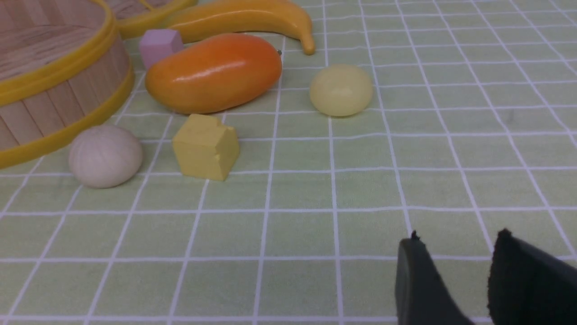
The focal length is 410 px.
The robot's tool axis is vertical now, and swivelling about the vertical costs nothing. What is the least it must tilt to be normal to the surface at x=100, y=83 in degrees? 89
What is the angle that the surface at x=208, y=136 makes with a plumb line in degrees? 90
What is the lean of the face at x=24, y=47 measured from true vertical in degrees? 89
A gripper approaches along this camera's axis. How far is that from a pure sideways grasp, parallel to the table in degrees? 42
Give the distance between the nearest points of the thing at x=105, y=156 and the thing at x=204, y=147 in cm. 2.9
